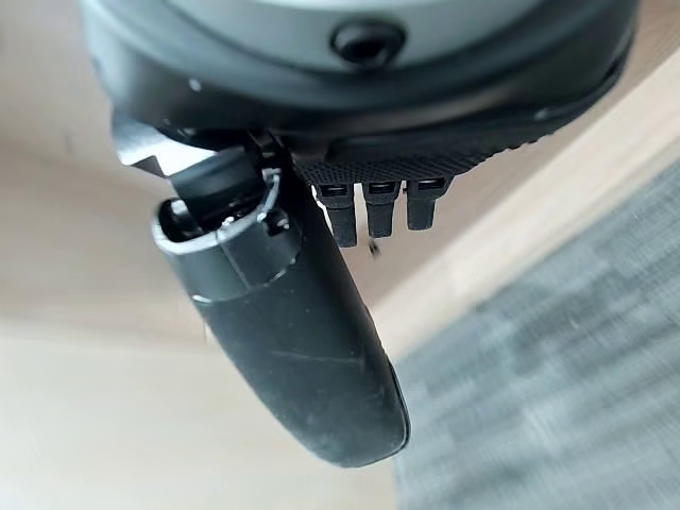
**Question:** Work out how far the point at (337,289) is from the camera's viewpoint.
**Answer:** Maybe 78 millimeters.

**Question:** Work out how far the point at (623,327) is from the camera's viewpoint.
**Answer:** Maybe 499 millimeters.

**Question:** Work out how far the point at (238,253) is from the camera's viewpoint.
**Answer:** Maybe 62 millimeters.

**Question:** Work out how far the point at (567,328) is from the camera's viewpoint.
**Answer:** Maybe 548 millimeters.

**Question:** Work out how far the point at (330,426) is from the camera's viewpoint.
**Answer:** Maybe 93 millimeters.

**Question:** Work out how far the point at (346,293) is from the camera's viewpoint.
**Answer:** Maybe 81 millimeters.

